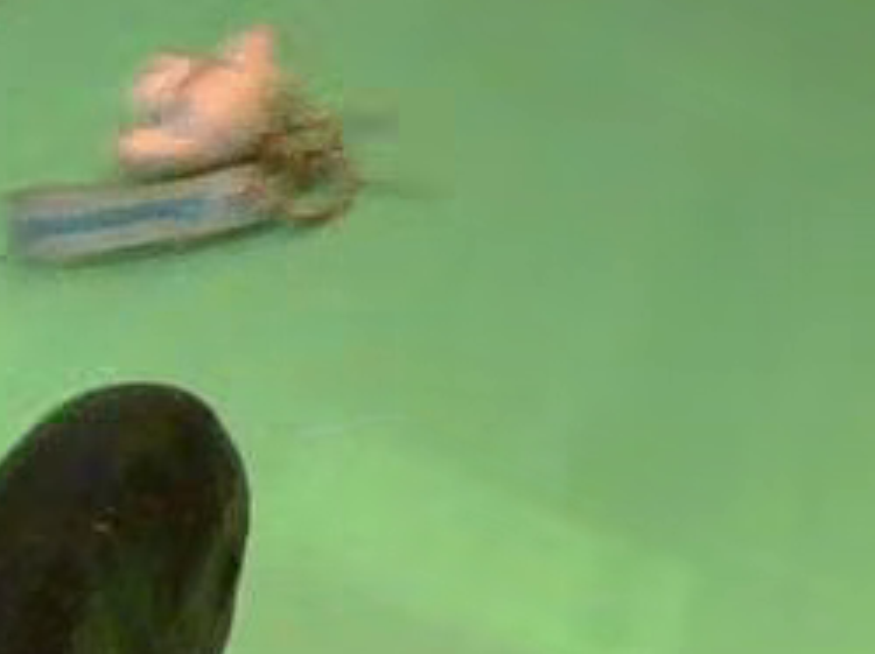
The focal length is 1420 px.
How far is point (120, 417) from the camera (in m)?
0.092
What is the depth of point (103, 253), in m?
0.364
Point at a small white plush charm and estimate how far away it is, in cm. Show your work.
Location: (204, 113)
Edge pixels: (136, 122), (282, 86)
Apparent span = √((282 − 136)² + (122 − 86)²) = 150 px
Real span ≈ 4.0 cm
Depth = focal length × real span ÷ apparent span = 1420 × 4.0 ÷ 150 = 37.9 cm
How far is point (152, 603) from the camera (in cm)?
8.4
